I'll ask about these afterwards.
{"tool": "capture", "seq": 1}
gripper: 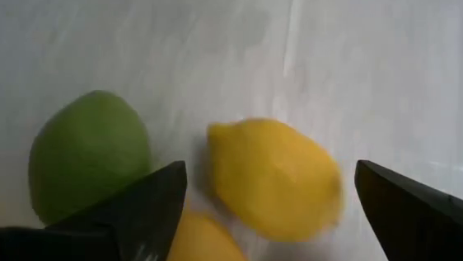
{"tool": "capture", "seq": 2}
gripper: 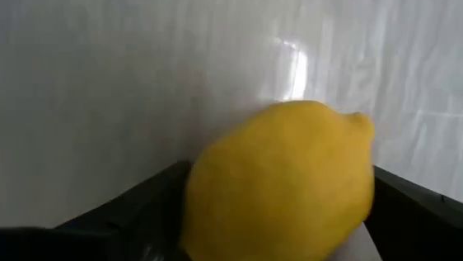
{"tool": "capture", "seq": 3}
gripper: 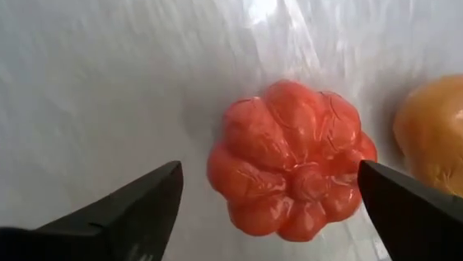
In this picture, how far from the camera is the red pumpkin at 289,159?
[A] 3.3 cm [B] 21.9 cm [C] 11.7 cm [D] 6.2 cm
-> [C]
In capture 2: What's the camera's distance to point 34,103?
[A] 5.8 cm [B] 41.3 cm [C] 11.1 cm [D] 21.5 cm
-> [C]
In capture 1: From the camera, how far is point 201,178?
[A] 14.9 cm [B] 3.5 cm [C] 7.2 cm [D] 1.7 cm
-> [A]
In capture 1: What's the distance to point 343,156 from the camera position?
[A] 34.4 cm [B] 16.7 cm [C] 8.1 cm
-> [B]
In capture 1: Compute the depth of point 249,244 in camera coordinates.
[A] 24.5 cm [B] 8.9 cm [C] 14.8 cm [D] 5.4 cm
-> [C]
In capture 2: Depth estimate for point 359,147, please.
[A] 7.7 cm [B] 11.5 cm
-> [A]
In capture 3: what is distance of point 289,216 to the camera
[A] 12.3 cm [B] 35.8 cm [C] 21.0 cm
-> [A]
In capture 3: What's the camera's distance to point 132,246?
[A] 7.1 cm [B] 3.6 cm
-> [A]
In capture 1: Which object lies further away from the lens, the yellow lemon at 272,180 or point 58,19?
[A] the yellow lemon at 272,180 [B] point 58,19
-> [B]
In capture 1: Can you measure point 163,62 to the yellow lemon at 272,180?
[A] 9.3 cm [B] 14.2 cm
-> [A]
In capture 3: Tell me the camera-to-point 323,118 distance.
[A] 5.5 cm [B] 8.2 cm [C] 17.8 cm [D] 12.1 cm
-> [D]
